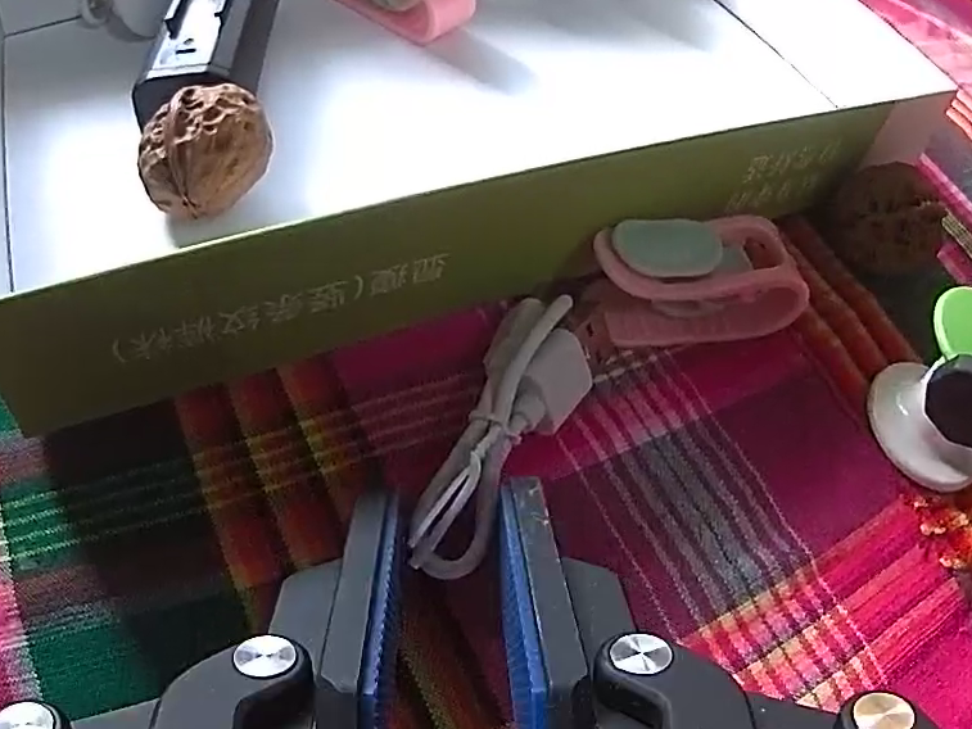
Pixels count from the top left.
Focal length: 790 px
Judging by the photo, is the green box @ 741,39 more to the left or more to the right than the walnut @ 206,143?
=> right
What horizontal direction, left or right, takes the pink clip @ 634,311 to the walnut in this picture?
=> left
Seen from the camera, does the green box @ 741,39 have to move closer or farther to get over to the walnut?
=> closer
Is the walnut narrow enough to fit between fingers with a 70 millimetres opening?
=> yes
With the camera as the reference point, is the pink clip closer or farther than the green box @ 741,39?
=> closer
In the image, is the walnut down or up with respect to the pink clip?
=> up
